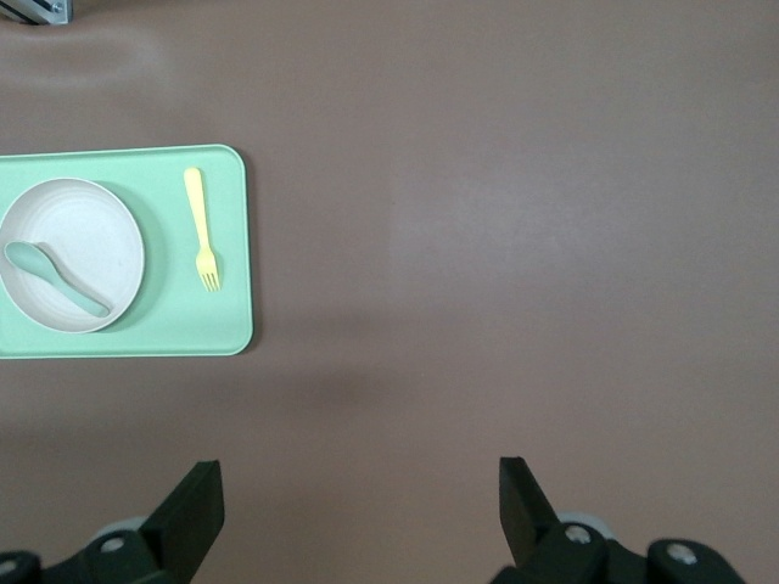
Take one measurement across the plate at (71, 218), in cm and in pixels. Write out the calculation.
Actual span ≈ 19.6 cm
Edges: (72, 178), (72, 332)
Span in pixels = 332 - 178 = 154 px
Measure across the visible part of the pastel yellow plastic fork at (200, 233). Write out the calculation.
Actual span ≈ 15.6 cm
Edges: (189, 169), (211, 291)
Span in pixels = sqrt((211 - 189)^2 + (291 - 169)^2) = 124 px
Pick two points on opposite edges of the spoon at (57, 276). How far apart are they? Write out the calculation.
Actual span ≈ 14.8 cm
Edges: (8, 244), (107, 308)
Span in pixels = sqrt((107 - 8)^2 + (308 - 244)^2) = 118 px
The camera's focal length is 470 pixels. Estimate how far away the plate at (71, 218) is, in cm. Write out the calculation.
Depth = focal length * actual span / span in pixels = 470 * 19.6 / 154 = 59.8 cm
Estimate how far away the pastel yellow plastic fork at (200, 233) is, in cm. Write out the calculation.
Depth = focal length * actual span / span in pixels = 470 * 15.6 / 124 = 59.1 cm
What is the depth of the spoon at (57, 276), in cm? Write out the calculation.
Depth = focal length * actual span / span in pixels = 470 * 14.8 / 118 = 58.9 cm
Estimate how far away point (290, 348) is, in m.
0.599
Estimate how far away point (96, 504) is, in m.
0.635
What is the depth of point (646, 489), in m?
0.571
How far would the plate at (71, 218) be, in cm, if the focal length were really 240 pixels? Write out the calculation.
Depth = focal length * actual span / span in pixels = 240 * 19.6 / 154 = 30.5 cm
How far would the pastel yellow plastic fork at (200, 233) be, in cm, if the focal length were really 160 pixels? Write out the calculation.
Depth = focal length * actual span / span in pixels = 160 * 15.6 / 124 = 20.1 cm
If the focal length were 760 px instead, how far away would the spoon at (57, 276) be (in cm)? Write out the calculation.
Depth = focal length * actual span / span in pixels = 760 * 14.8 / 118 = 95.3 cm
